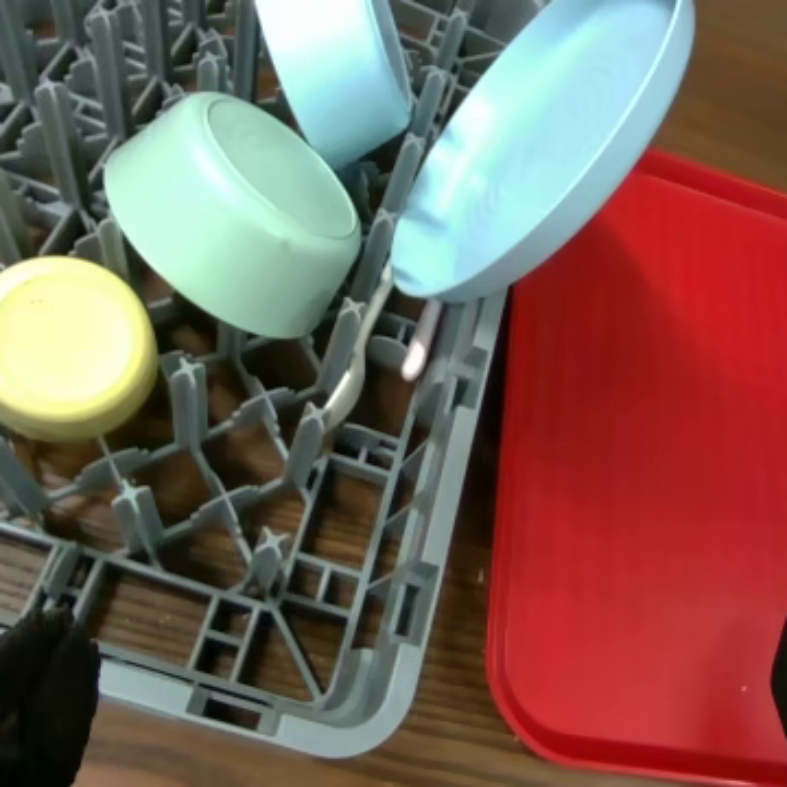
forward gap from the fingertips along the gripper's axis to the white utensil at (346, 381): 23.1 centimeters
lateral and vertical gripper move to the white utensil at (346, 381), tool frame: 4.2 centimeters left; 6.8 centimeters down
